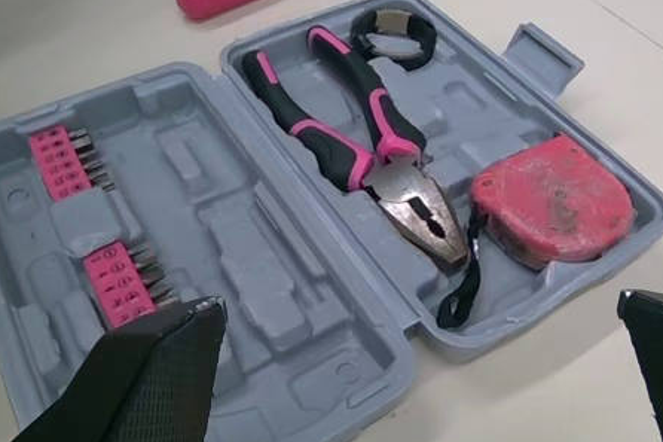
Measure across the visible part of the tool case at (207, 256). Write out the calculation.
Physical span: about 26.6 cm
Edge pixels: (5, 381), (554, 42)
Span in the image = sqrt((554 - 5)^2 + (381 - 42)^2) = 645 px
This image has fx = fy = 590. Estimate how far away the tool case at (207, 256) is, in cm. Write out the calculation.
Depth = focal length * physical span / span in the image = 590 * 26.6 / 645 = 24.3 cm
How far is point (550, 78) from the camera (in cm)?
27.9
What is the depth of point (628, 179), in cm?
24.9
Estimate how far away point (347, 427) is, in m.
0.189
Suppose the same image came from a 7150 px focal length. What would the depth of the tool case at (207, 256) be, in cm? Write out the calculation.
Depth = focal length * physical span / span in the image = 7150 * 26.6 / 645 = 294.9 cm
